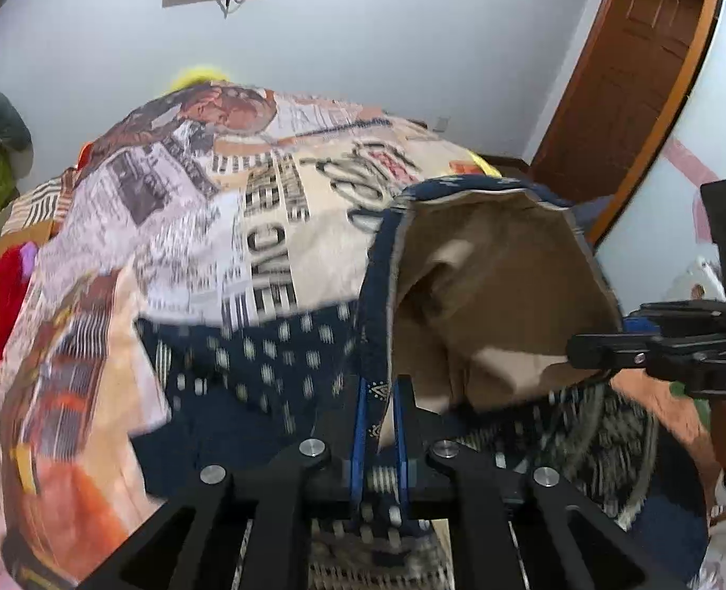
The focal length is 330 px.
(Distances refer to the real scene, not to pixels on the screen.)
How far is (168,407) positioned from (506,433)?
0.304 m

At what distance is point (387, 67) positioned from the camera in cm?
128.0

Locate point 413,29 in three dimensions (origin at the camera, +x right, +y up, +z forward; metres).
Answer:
(0.213, 1.257, 1.137)

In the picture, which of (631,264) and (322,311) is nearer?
(322,311)

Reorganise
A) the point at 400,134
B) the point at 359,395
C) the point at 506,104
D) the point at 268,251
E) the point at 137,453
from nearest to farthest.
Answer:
the point at 359,395
the point at 137,453
the point at 268,251
the point at 400,134
the point at 506,104

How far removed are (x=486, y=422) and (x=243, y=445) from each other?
19.9 cm

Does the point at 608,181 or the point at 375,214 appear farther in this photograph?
the point at 608,181

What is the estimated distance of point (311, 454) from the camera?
0.072 metres

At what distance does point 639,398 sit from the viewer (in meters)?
0.239

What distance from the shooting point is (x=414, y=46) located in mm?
1212

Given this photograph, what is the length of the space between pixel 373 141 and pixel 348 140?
43mm

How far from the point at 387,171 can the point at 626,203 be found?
1.201 meters

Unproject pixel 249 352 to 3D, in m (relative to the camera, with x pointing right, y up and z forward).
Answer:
(-0.096, -0.047, 0.258)

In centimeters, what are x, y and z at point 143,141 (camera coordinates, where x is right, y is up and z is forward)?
(-39.5, 27.4, 43.2)

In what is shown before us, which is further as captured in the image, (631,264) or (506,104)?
(506,104)

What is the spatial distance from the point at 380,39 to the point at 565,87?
1.387m

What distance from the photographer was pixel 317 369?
0.866ft

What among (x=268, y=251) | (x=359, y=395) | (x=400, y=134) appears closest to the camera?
(x=359, y=395)

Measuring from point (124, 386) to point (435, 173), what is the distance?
20.54 inches

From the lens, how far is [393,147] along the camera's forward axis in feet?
1.678

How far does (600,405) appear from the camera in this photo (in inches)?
9.06

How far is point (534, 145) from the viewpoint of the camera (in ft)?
6.460

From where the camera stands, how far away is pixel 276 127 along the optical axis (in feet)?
1.798
